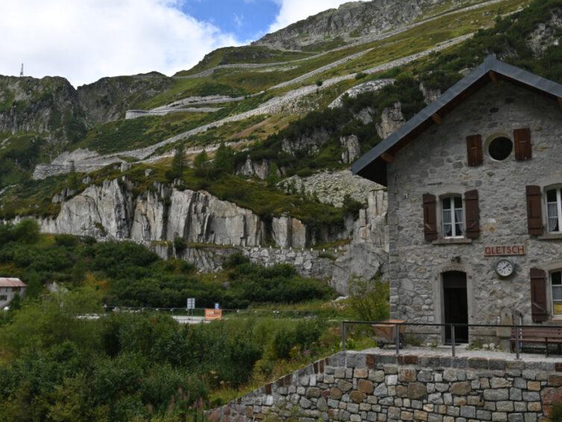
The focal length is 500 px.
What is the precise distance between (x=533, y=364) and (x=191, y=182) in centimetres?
5342

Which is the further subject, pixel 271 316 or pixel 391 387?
pixel 271 316

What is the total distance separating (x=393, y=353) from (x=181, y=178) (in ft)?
170

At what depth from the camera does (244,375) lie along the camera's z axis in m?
18.0

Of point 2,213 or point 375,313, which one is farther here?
point 2,213

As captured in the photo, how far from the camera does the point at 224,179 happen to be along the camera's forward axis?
63.5 meters

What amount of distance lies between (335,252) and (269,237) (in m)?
9.84

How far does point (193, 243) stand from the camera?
51948 millimetres

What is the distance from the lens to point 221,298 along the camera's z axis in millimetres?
39493

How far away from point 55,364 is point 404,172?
1331cm

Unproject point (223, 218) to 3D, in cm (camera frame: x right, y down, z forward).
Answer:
(-621, 80, 5577)

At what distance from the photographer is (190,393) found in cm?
1604

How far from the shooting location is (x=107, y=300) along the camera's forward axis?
3940cm

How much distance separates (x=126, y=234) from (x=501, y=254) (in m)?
53.2

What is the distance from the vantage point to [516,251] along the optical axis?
13726 millimetres

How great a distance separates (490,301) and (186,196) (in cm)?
4691

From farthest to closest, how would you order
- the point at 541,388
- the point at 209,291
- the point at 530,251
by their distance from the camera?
the point at 209,291 → the point at 530,251 → the point at 541,388

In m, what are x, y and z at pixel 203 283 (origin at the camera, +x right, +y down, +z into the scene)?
(-6.48, 6.16, 42.84)

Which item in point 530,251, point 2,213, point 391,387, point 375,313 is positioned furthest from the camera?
point 2,213

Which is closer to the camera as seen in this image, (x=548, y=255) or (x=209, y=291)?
(x=548, y=255)

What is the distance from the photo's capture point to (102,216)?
62815 mm

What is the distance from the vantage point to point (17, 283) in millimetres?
47233

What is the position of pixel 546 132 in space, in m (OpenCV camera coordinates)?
(7.50, -2.20, 13.89)
